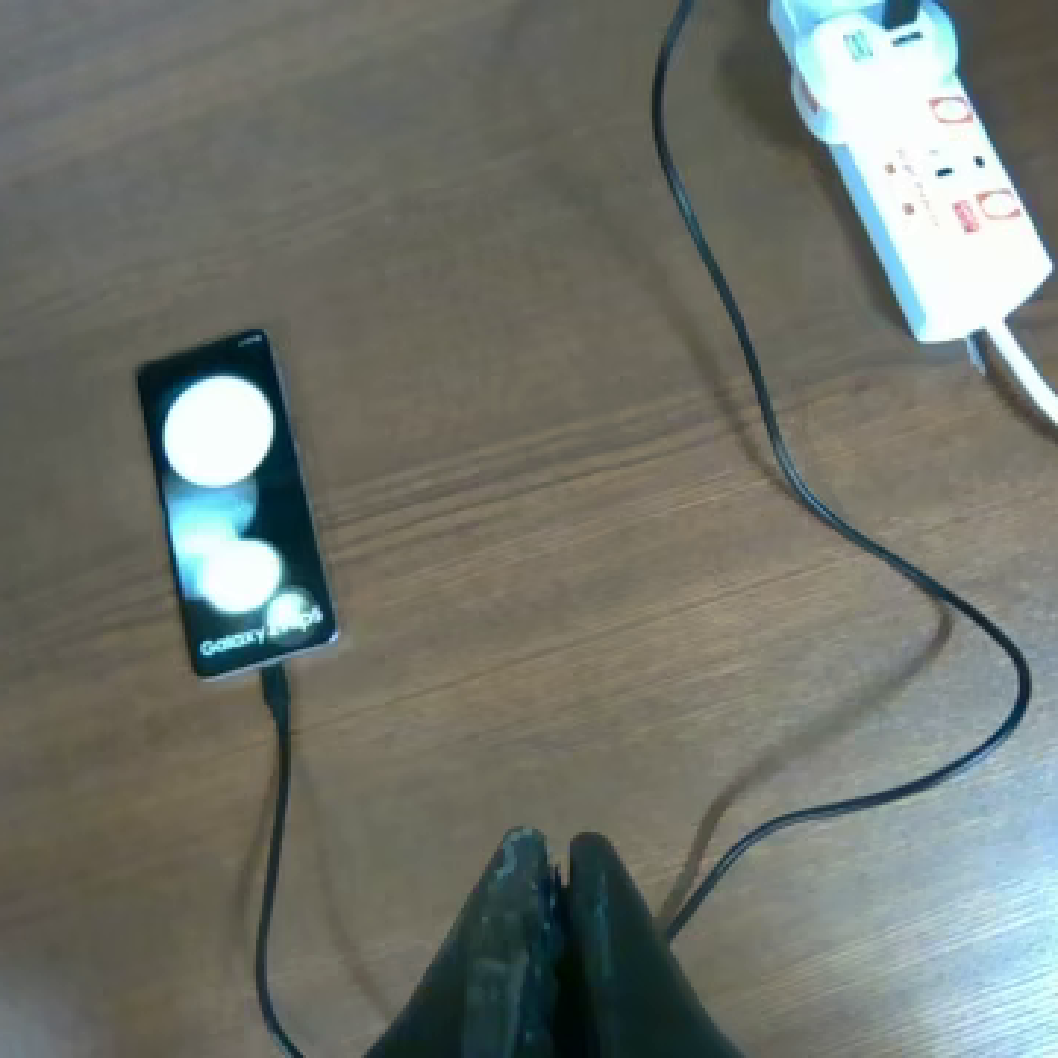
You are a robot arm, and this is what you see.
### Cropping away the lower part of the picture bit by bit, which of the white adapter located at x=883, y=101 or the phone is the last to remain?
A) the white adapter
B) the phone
A

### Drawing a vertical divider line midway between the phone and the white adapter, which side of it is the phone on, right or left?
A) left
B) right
A

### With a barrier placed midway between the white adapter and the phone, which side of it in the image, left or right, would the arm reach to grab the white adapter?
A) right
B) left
A

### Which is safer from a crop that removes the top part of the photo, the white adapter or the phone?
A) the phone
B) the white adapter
A

